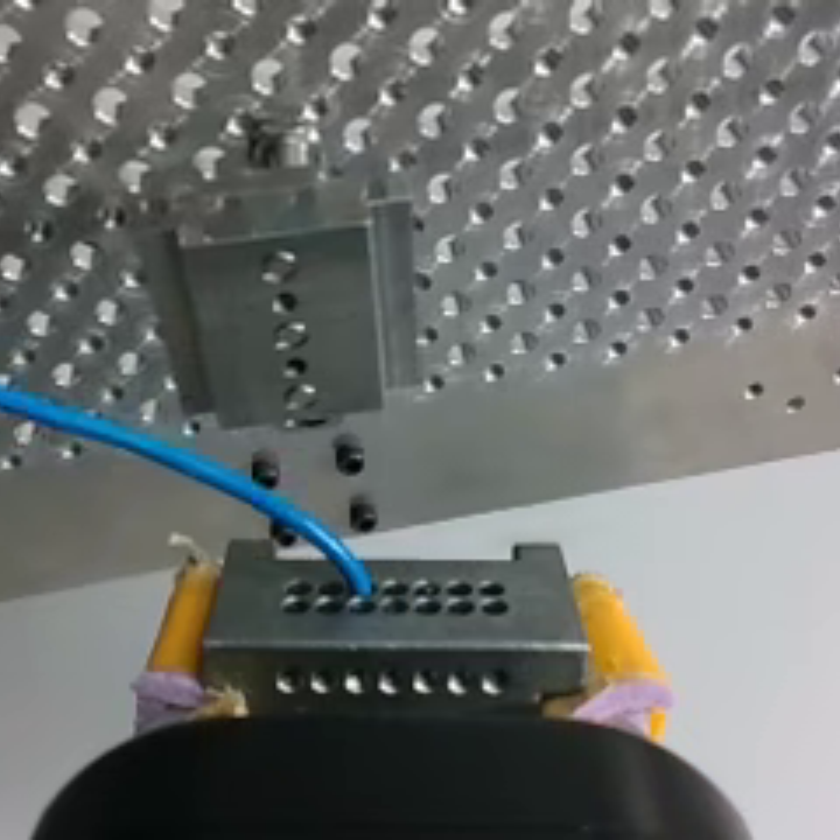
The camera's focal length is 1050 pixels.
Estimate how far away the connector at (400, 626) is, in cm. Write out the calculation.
Real span ≈ 4.0 cm
Opposite edges: (208, 626), (582, 626)
Span in the image = 582 - 208 = 374 px
Depth = focal length * real span / span in the image = 1050 * 4.0 / 374 = 11.2 cm
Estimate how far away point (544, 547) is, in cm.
12.9
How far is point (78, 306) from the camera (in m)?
0.305
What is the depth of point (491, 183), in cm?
29.2
